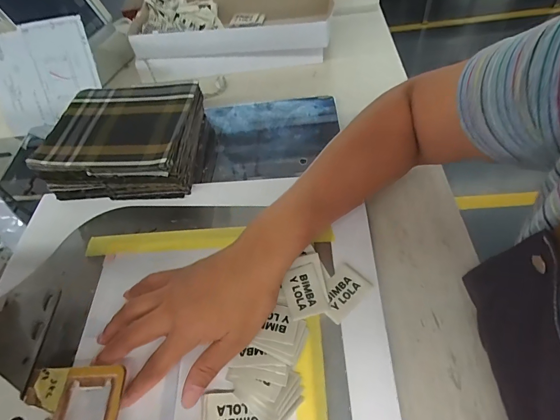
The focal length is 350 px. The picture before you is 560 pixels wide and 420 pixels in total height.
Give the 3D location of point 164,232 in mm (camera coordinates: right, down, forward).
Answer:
(-126, 25, 382)

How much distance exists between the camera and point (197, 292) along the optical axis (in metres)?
0.284

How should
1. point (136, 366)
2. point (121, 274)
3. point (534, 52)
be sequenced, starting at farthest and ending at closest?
point (121, 274)
point (136, 366)
point (534, 52)

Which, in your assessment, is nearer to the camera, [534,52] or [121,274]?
[534,52]

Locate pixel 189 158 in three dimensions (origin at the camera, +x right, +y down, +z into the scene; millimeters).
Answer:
(-109, -62, 425)

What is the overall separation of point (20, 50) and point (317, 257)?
1.712 ft

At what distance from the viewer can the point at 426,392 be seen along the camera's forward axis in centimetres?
28.7

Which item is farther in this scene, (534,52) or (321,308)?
(321,308)

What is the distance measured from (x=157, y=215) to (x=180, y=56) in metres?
0.290

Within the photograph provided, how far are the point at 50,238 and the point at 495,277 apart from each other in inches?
17.41

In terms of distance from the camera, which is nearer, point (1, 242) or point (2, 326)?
point (2, 326)

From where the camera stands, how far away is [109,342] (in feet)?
0.989

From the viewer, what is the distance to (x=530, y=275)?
0.227m

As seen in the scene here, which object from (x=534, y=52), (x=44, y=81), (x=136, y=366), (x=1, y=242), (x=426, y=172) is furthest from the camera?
(x=44, y=81)

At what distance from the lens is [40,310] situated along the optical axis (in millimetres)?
315

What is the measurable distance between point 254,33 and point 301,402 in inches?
18.60

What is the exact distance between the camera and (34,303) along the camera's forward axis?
0.319 m

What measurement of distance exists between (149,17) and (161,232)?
0.414 meters

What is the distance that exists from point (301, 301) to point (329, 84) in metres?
0.369

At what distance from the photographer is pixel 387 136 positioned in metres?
0.346

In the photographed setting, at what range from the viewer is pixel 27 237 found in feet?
1.318

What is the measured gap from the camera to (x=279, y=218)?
0.294 metres

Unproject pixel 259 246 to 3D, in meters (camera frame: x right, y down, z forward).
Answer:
(-0.017, 0.030, 0.287)
